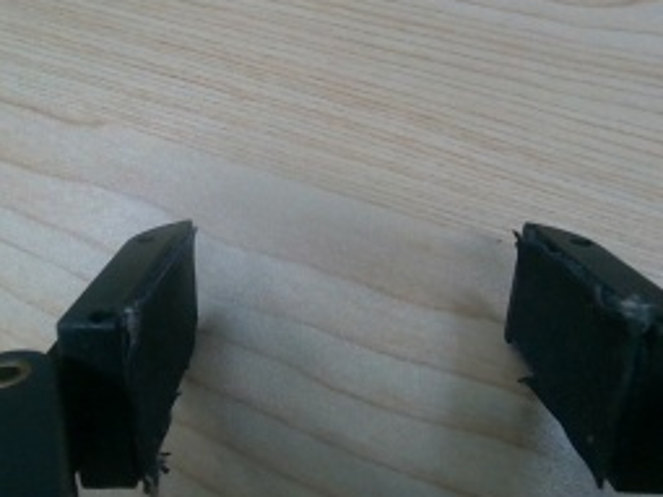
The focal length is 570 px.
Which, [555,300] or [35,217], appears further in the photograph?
[35,217]

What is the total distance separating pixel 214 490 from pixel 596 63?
0.16 meters

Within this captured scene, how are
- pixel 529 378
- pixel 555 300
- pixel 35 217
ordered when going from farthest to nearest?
pixel 35 217 → pixel 529 378 → pixel 555 300

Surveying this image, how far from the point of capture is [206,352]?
137mm

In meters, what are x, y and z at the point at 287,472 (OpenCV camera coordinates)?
(-0.010, 0.050, 0.125)

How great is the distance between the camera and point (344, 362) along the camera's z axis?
0.442 ft

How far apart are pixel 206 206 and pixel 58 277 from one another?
44mm

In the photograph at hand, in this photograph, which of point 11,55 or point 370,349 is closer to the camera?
point 370,349

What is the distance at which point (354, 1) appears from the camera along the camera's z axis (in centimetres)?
18.6

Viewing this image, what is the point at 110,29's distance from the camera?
7.32 inches

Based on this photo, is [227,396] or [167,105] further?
[167,105]

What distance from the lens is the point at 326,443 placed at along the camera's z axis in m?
0.13

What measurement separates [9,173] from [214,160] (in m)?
0.06

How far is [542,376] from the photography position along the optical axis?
0.09 metres

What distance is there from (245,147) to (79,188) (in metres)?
0.05

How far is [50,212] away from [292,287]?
0.243 feet

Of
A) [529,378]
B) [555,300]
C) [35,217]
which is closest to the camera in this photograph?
[555,300]

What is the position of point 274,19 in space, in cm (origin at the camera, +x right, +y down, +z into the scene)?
(-1.9, -7.5, 18.4)

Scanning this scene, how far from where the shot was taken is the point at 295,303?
0.464 feet

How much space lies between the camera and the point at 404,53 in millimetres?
175

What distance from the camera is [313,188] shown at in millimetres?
155

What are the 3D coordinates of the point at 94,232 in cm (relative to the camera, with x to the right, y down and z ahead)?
(-6.6, -0.4, 15.2)
